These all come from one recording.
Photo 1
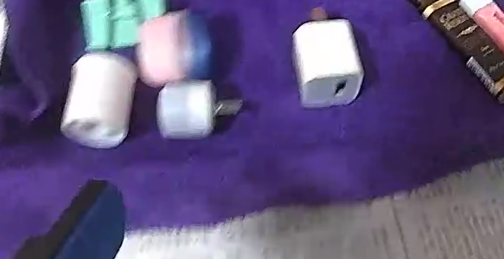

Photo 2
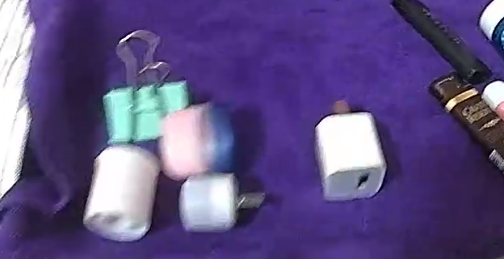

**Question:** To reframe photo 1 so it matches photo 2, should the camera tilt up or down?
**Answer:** Up.

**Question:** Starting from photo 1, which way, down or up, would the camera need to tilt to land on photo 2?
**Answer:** Up.

